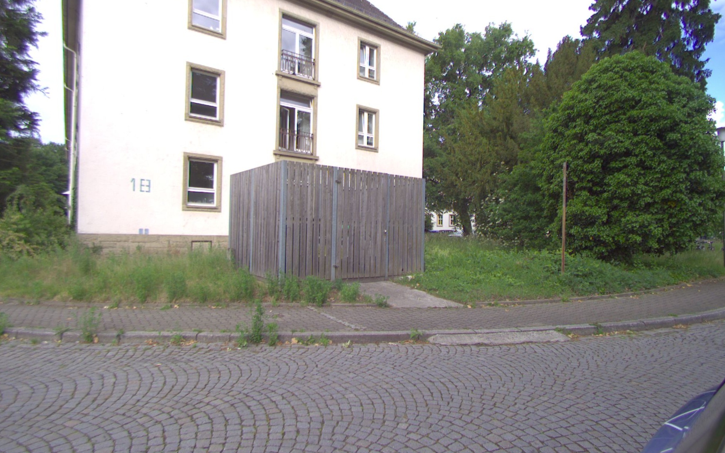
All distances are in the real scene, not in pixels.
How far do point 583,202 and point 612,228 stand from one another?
42.8 inches

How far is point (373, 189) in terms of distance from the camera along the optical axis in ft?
31.1

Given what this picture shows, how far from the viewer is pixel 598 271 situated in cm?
975

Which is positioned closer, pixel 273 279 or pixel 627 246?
pixel 273 279

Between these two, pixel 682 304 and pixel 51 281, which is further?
pixel 682 304

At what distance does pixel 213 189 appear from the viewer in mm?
16708

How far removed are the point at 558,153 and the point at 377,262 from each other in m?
8.25

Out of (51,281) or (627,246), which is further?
(627,246)

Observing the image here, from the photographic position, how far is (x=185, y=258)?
30.1 feet

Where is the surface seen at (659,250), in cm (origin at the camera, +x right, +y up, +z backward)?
(1037, -80, -1437)

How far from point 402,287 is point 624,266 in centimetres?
647

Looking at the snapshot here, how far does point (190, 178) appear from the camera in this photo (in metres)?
19.1

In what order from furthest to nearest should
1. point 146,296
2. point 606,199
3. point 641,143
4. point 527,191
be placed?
point 527,191 → point 606,199 → point 641,143 → point 146,296

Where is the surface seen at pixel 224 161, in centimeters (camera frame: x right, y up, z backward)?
(-581, 262, -1683)

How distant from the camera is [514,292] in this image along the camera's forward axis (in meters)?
8.37

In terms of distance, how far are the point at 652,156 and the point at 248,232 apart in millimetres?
11525

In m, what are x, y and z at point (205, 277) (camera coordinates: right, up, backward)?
(-3.45, -1.07, -8.75)

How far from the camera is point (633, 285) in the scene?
10.1 m

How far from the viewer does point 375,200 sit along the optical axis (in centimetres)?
956

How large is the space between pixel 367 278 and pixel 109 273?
17.5ft

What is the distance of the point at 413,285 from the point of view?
30.1ft

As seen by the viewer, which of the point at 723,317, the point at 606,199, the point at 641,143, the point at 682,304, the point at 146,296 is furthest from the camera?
the point at 606,199

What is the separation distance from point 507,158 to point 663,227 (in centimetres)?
1291
